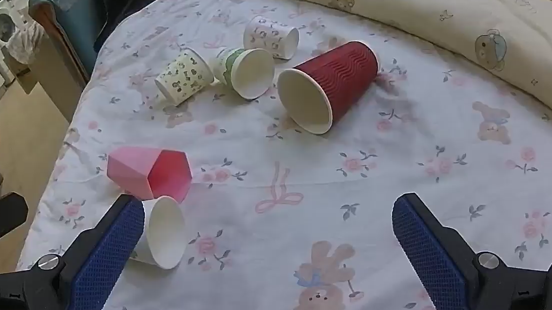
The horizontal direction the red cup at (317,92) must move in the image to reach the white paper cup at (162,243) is left.
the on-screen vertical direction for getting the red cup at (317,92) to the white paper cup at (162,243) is down
